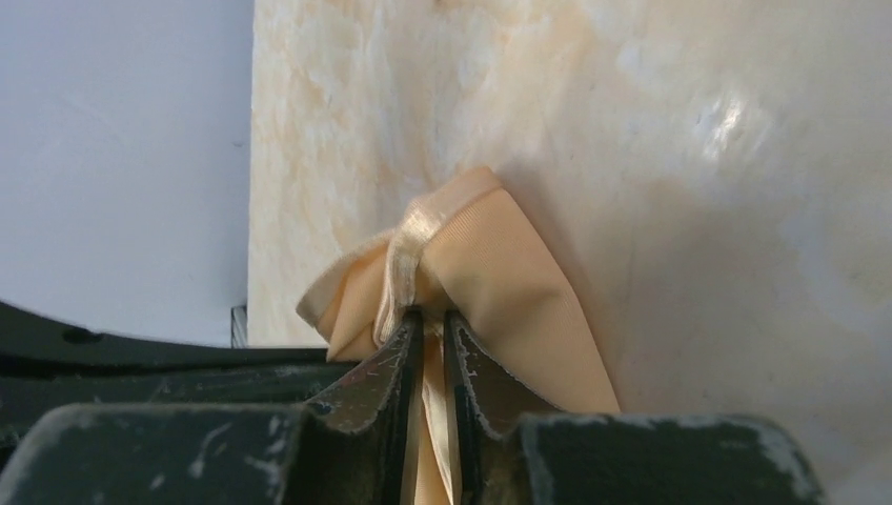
[request] I want to know the distance between the gripper fingertips and the cloth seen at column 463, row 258.
a. 0.062 metres
b. 0.037 metres
[reply] b
